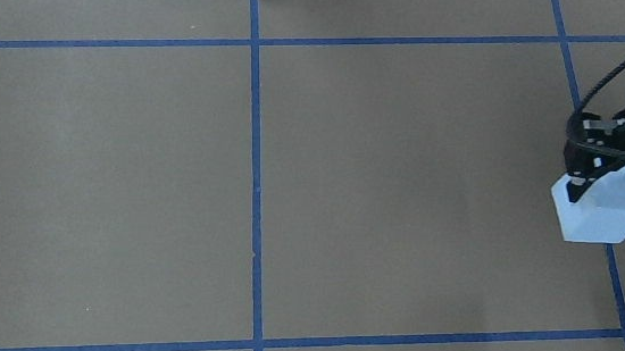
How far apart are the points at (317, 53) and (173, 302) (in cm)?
37.3
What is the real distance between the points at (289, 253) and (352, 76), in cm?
25.2
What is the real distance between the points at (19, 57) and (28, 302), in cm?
32.4
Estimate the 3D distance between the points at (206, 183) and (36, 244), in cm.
19.9
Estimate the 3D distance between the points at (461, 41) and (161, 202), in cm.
43.6
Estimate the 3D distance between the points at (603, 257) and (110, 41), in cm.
64.9
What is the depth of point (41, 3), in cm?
101.0
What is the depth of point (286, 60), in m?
0.984
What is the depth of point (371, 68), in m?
0.989
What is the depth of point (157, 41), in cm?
99.2
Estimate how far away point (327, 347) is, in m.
0.837
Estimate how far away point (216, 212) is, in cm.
89.2
